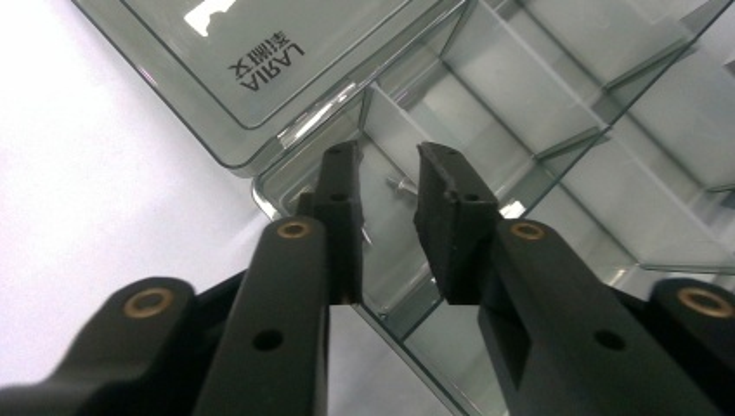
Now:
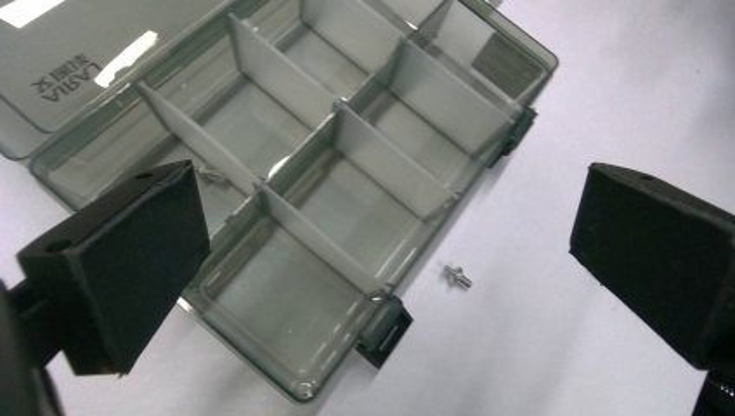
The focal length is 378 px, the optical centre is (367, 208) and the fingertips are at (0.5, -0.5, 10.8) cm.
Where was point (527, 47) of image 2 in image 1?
out of view
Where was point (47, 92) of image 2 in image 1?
[246, 78]
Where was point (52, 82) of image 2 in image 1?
[251, 66]
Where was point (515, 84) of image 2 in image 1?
out of view
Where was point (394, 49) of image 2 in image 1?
[662, 51]
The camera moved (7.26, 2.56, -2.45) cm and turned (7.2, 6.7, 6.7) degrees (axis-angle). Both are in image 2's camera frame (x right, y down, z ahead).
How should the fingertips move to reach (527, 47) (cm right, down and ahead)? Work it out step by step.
In image 1: out of view, so can't triangulate
Estimated depth ≈ 19.2 cm
Right of the camera = (x - centre x) × depth / focal length = (527 - 367) × 19.2 / 378 = 8.1 cm
Down from the camera = (y - centre y) × depth / focal length = (47 - 208) × 19.2 / 378 = -8.2 cm
Offset = (right, down, depth) - fingertips = (8.1, -8.2, 19.2) - (0.5, -0.5, 10.8) = (7.6, -7.7, 8.4) cm
Between the fingers? no
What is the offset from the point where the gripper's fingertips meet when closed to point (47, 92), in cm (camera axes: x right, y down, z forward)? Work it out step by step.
In image 1: (246, 78)
Lens distortion: small
With the camera's turn undone = (246, 78) rotated by (-7.2, -6.7, -6.7) degrees = (188, 142)
Parallax in x = 188 - 47 = 141 px
Pixels from centre = 188 - 367 = -179 px
Depth = (focal length × move right - pixels from centre × move ahead) / parallax = (378 × 7.26 - (-179) × (-2.45)) / 141 = (2744.28 - 438.55) / 141 = 2305.73 / 141 = 16.4 cm
Right of the camera ≈ -14.1 cm
Down from the camera ≈ -5.0 cm
Offset = (right, down, depth) - fingertips = (-14.1, -5.0, 16.4) - (0.5, -0.5, 10.8) = (-14.6, -4.5, 5.6) cm
Between the fingers? no
